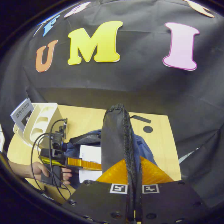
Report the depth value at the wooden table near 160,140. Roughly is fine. The distance between the lens and the wooden table near 160,140 is 47 centimeters.
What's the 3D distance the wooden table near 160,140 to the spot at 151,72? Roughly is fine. In the real scene, the wooden table near 160,140 and the spot at 151,72 are separated by 40 centimeters, point to point.
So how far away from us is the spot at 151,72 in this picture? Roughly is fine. The distance from the camera to the spot at 151,72 is 45 centimeters.
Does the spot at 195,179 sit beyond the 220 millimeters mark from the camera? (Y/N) Y
